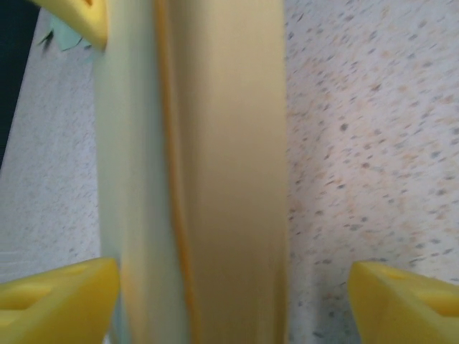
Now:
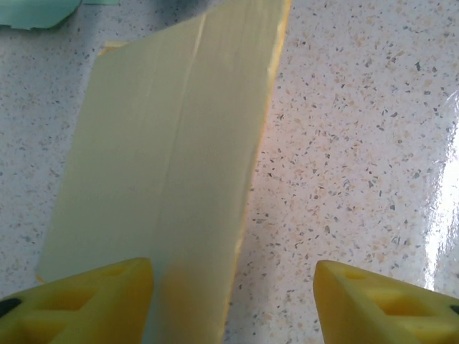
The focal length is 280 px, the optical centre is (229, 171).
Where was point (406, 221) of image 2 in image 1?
out of view
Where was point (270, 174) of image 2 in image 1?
[365, 165]
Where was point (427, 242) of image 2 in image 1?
out of view
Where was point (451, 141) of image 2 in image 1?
out of view
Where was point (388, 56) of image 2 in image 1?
out of view
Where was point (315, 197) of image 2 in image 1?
[440, 192]
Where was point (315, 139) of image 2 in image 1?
[433, 109]
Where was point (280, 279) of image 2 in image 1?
hidden
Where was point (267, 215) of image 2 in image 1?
[364, 219]
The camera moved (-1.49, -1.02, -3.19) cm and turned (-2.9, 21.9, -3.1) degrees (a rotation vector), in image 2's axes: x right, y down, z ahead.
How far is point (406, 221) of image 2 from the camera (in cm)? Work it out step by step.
Match in image 1: out of view, so can't triangulate
Estimated depth ≈ 16.0 cm
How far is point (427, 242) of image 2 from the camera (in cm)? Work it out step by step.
Match in image 1: out of view, so can't triangulate
Estimated depth ≈ 15.6 cm
